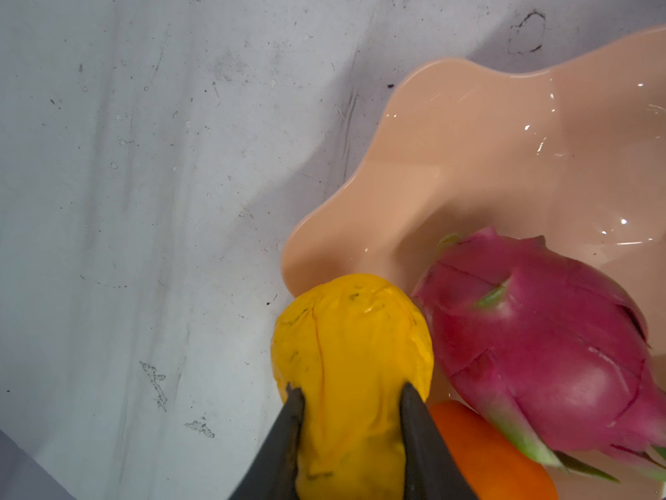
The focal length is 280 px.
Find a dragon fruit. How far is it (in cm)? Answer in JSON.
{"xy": [538, 327], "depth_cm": 11.4}
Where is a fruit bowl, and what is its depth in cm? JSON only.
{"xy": [587, 151], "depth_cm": 14.7}
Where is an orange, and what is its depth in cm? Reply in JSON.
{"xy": [501, 474], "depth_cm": 12.2}
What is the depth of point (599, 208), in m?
0.159
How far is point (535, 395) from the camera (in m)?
0.113
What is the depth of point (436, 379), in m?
0.154
